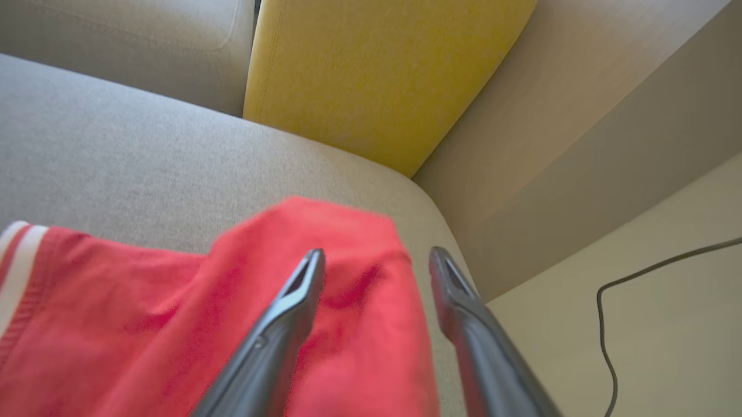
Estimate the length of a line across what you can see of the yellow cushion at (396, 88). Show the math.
Physical span ≈ 30.7 cm
Edge pixels: (246, 88), (480, 88)
Apparent span = 480 - 246 = 234 px
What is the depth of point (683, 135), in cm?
27.2
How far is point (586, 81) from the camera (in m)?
0.27
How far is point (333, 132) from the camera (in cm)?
40.8
